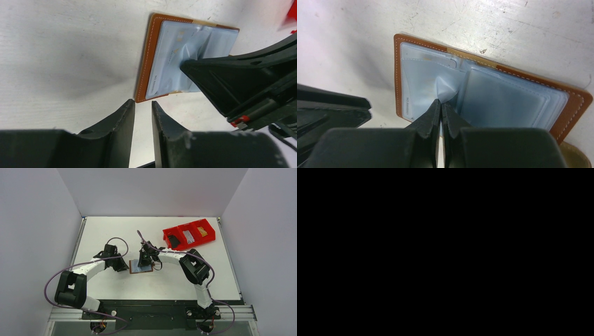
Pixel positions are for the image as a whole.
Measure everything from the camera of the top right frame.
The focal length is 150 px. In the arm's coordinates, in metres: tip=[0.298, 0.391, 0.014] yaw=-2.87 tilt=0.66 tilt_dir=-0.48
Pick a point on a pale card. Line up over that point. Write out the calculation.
Pale card: at (417, 87)
Going straight down, the gripper lands at: (444, 99)
Offset right in the picture: about -0.028 m
Offset up in the picture: about 0.009 m
Picture right, in the arm's axes = (cos(yaw), sin(yaw)) = (cos(-2.87), sin(-2.87)) = (-0.963, -0.268)
Picture up, in the arm's axes = (-sin(yaw), cos(yaw)) = (0.268, -0.963)
Move = offset right * picture right + offset up * picture up = -0.028 * (-0.963, -0.268) + 0.009 * (0.268, -0.963) = (0.029, -0.001) m
Target = tip + move = (0.298, 0.391) + (0.029, -0.001) = (0.327, 0.390) m
Length of the move = sqrt(0.029^2 + (-0.001)^2) = 0.029 m
Lined up before the move (within 0.02 m)? 0.029 >= 0.02, so no
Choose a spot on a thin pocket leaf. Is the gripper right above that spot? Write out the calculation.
Thin pocket leaf: at (446, 89)
Going straight down, the gripper lands at: (444, 99)
Offset right in the picture: about 0.007 m
Offset up in the picture: about 0.017 m
Picture right, in the arm's axes = (cos(yaw), sin(yaw)) = (cos(-2.87), sin(-2.87)) = (-0.963, -0.268)
Picture up, in the arm's axes = (-sin(yaw), cos(yaw)) = (0.268, -0.963)
Move = offset right * picture right + offset up * picture up = 0.007 * (-0.963, -0.268) + 0.017 * (0.268, -0.963) = (-0.002, -0.018) m
Target = tip + move = (0.298, 0.391) + (-0.002, -0.018) = (0.296, 0.373) m
Length of the move = sqrt((-0.002)^2 + (-0.018)^2) = 0.018 m
Lined up (within 0.02 m)? 0.018 < 0.02, so yes
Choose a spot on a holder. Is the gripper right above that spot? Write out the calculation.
Holder: at (398, 73)
Going straight down, the gripper lands at: (444, 99)
Offset right in the picture: about -0.055 m
Offset up in the picture: about 0.018 m
Picture right, in the arm's axes = (cos(yaw), sin(yaw)) = (cos(-2.87), sin(-2.87)) = (-0.963, -0.268)
Picture up, in the arm's axes = (-sin(yaw), cos(yaw)) = (0.268, -0.963)
Move = offset right * picture right + offset up * picture up = -0.055 * (-0.963, -0.268) + 0.018 * (0.268, -0.963) = (0.058, -0.003) m
Target = tip + move = (0.298, 0.391) + (0.058, -0.003) = (0.356, 0.388) m
Length of the move = sqrt(0.058^2 + (-0.003)^2) = 0.058 m
Lined up (within 0.02 m)? 0.058 >= 0.02, so no
